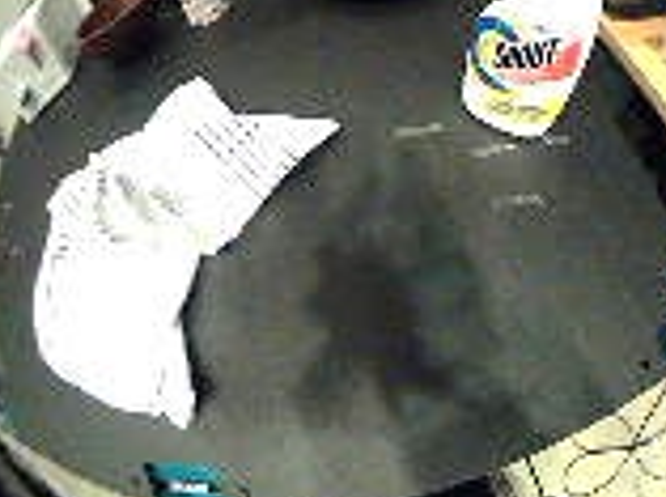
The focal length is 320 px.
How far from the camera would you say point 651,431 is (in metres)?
0.682

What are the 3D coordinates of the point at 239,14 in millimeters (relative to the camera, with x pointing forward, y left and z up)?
(467, 192, 354)

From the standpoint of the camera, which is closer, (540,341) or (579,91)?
(540,341)

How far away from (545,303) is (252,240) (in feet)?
0.890

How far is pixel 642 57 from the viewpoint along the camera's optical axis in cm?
28.4

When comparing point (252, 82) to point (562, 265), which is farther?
point (252, 82)

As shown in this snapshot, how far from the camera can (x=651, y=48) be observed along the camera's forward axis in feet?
0.936

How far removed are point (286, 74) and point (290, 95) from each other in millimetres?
41

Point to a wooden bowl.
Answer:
[120,10]

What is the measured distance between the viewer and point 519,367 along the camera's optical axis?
0.742 feet

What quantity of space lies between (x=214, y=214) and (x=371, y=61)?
0.834ft

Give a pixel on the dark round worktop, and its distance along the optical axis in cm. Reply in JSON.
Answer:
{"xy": [409, 303], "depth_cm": 26.7}

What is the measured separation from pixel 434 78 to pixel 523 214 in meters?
0.202

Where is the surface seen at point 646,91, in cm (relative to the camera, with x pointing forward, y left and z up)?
(28.1, -46.3, 23.9)

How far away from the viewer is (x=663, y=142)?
2.151 feet

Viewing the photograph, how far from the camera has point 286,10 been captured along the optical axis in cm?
44.6

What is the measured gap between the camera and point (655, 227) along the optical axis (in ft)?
0.700

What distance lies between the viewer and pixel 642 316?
200mm
